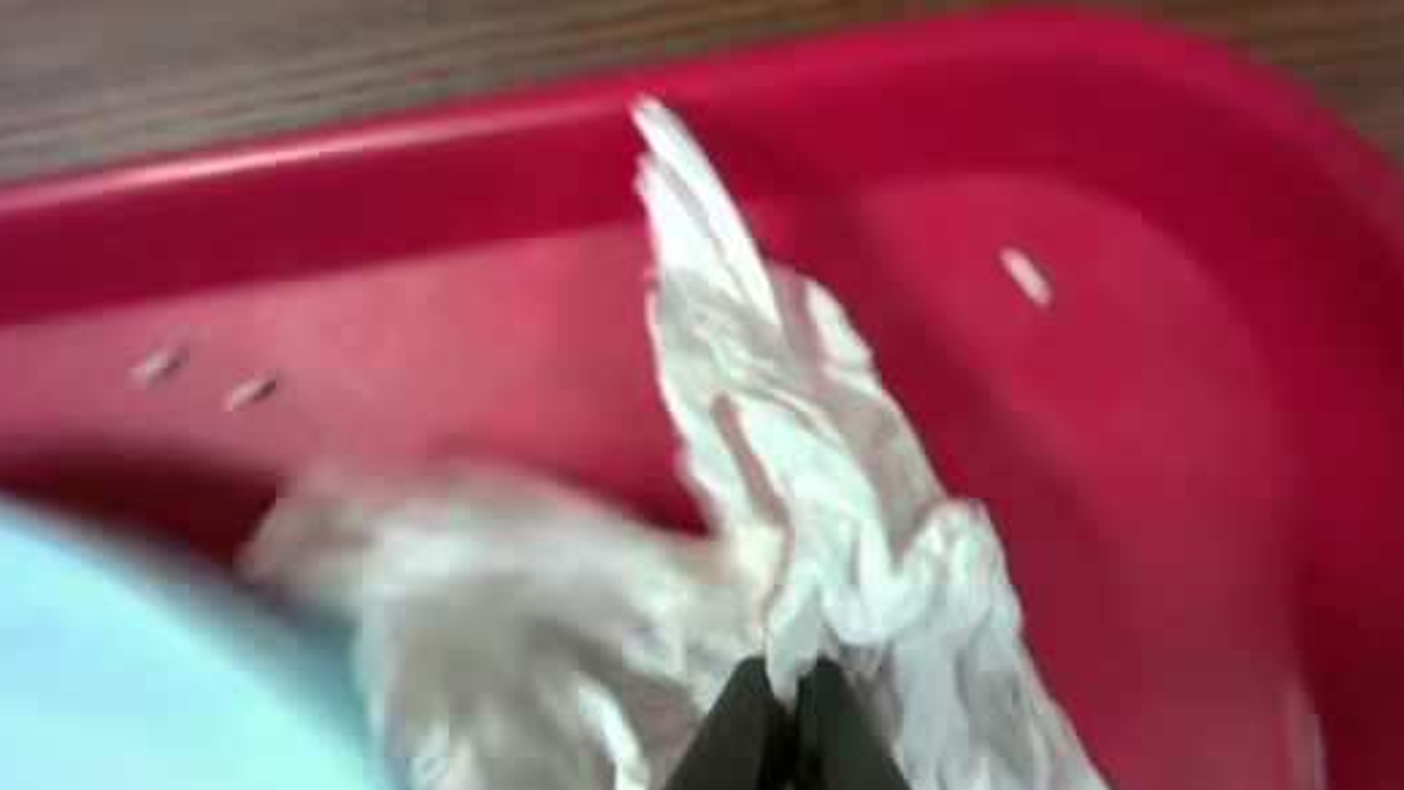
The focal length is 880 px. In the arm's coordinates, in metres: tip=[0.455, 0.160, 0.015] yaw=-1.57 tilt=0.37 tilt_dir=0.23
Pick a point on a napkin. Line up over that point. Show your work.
Napkin: pixel (796, 515)
Where the gripper would land: (795, 653)
Offset right in the image ~ 0.001 m
Offset up in the image ~ 0.020 m
Image right, in the arm's axes = (cos(yaw), sin(yaw)) = (cos(-1.57), sin(-1.57)) = (0.001, -1.000)
Image up, in the arm's axes = (-sin(yaw), cos(yaw)) = (1.000, 0.001)
Move = offset right * image right + offset up * image up = 0.001 * (0.001, -1.000) + 0.020 * (1.000, 0.001) = (0.020, -0.001) m
Target = tip + move = (0.455, 0.160) + (0.020, -0.001) = (0.475, 0.159) m
Length of the move = sqrt(0.020**2 + (-0.001)**2) = 0.02002 m
Already lined up (within 0.02 m)? 0.02002 >= 0.02, so no
